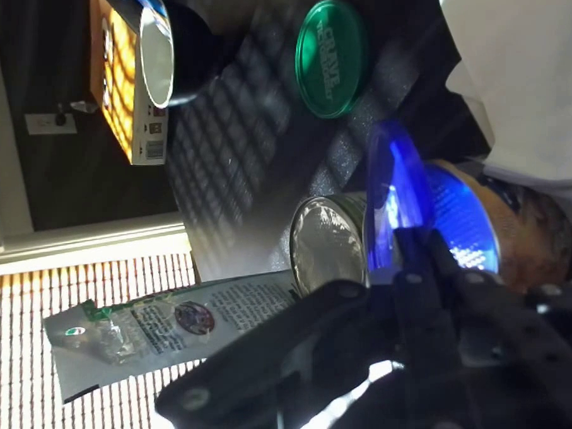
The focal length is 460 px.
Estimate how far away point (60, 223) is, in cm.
118.3
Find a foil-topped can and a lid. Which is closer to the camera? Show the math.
Foil-topped can: pixel (326, 251), depth ~ 29.4 cm
Lid: pixel (332, 38), depth ~ 35.1 cm
Depths: 29.4 < 35.1
Answer: foil-topped can
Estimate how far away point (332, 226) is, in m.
0.283
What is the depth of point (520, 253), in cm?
19.6
